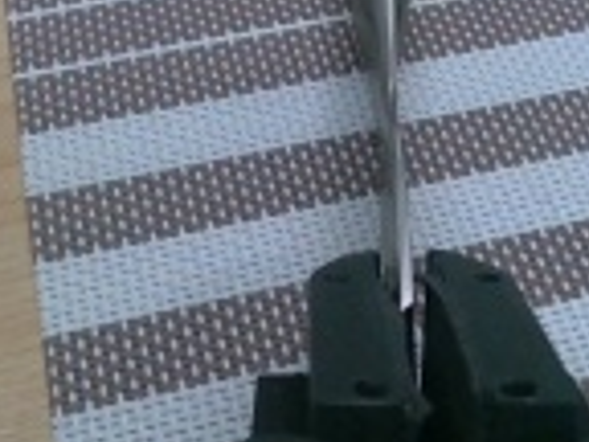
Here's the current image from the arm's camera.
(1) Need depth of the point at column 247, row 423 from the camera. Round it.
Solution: Around 11 cm.
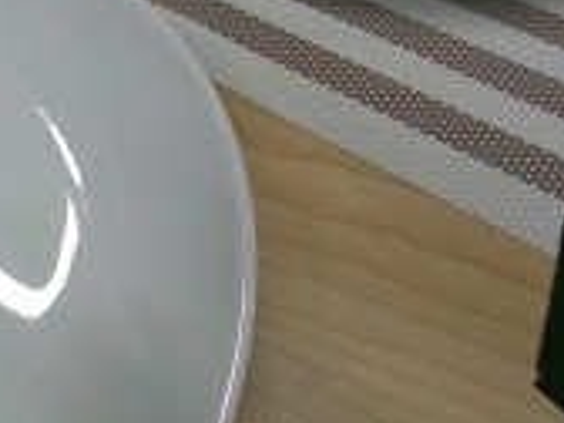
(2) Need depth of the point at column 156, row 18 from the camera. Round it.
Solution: Around 15 cm.
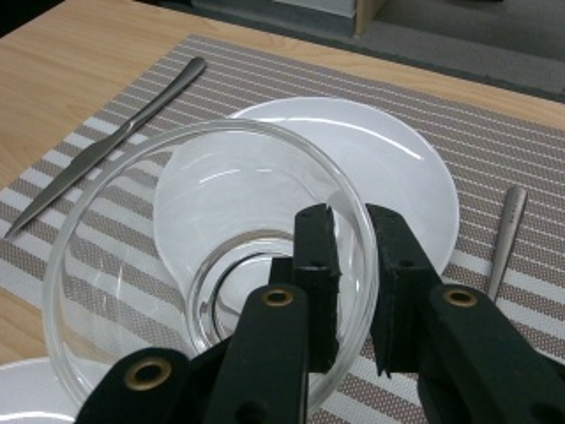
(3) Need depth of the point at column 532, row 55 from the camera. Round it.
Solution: Around 130 cm.
